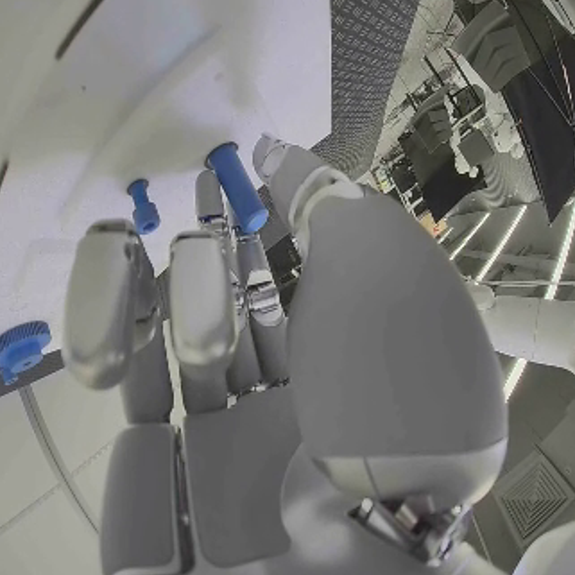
**Give me the depth of the blue peg seen at (237, 188). Measure in inches. Digits only.**
4.8

**what depth is the surface at (418, 124) at
Measure in inches. Digits only.**
66.9

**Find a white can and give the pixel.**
Not in frame.

